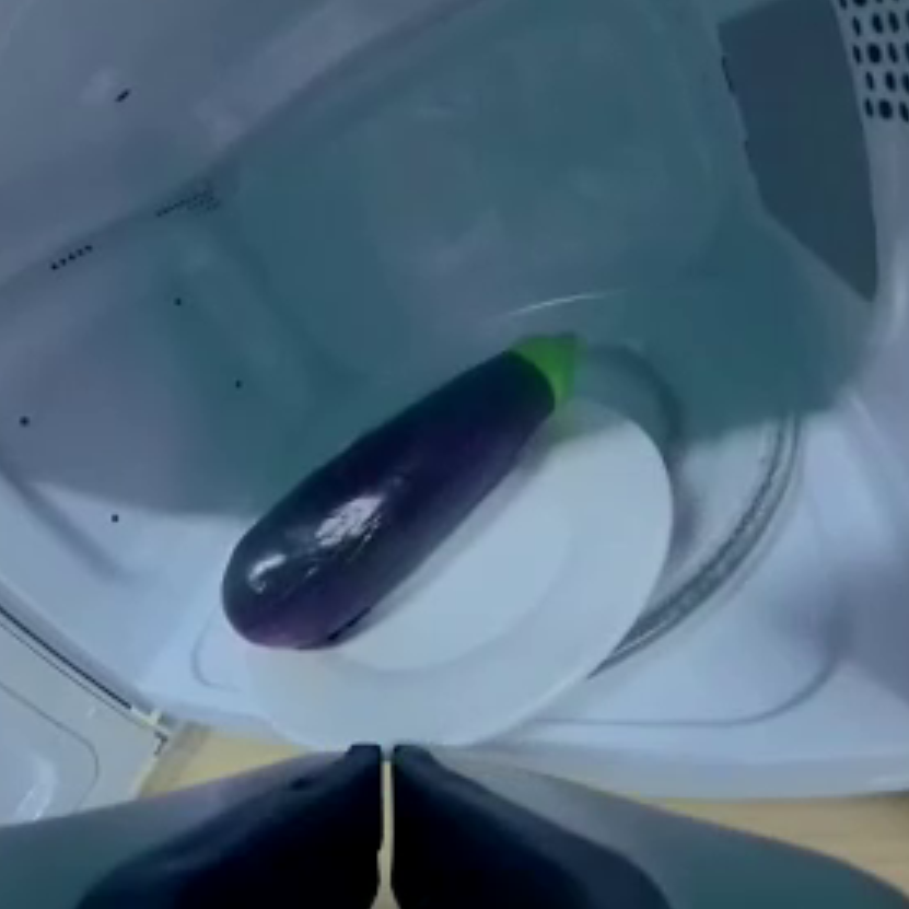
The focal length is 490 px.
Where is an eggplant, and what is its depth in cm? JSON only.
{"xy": [385, 507], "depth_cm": 15.2}
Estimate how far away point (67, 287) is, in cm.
21.0
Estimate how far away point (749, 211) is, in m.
0.16
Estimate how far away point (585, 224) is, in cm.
23.7
